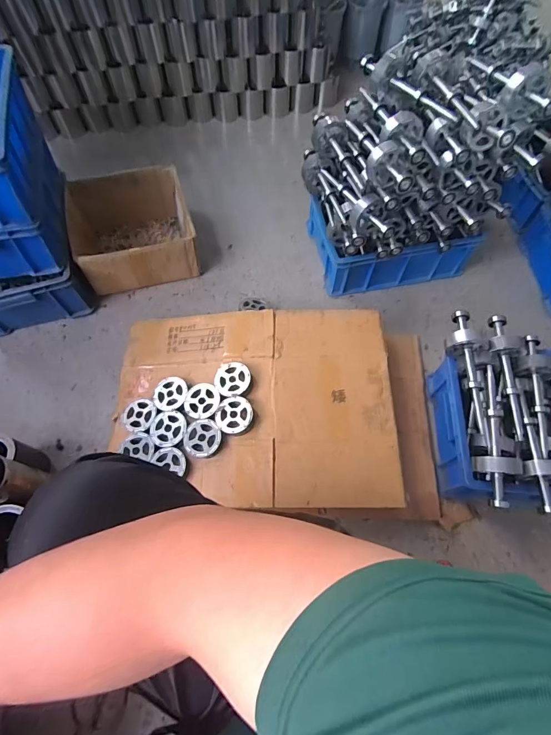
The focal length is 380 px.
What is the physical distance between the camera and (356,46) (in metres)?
1.462

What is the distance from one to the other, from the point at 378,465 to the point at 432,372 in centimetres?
31.3

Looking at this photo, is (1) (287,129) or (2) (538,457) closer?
(2) (538,457)

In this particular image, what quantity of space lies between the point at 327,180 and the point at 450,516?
2.582 ft

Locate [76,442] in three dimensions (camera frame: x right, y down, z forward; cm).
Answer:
(-46.1, 17.5, 89.0)

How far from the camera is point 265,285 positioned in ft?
3.546

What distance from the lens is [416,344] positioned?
987mm

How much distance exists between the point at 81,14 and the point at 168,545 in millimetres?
1538

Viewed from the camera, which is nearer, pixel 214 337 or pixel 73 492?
pixel 73 492

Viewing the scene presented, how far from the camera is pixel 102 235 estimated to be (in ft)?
3.673

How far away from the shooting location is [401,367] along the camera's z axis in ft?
3.125

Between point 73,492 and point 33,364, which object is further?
point 33,364

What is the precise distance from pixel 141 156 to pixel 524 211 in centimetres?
133.4

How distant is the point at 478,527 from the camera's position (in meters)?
0.809

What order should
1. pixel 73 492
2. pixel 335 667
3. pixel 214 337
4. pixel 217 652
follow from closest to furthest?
pixel 335 667
pixel 217 652
pixel 73 492
pixel 214 337

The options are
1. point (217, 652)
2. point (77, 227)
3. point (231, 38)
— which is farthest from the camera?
point (231, 38)

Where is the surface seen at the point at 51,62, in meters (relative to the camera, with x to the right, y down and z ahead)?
(-0.703, -0.959, 1.207)

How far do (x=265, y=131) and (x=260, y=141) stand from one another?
0.039 meters

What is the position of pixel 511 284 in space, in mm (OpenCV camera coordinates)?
(678, -238, 1100)

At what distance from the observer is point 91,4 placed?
111.4 cm

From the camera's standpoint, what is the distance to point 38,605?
227 millimetres

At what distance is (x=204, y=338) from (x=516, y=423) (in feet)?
2.233

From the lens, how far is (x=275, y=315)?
92.2 cm
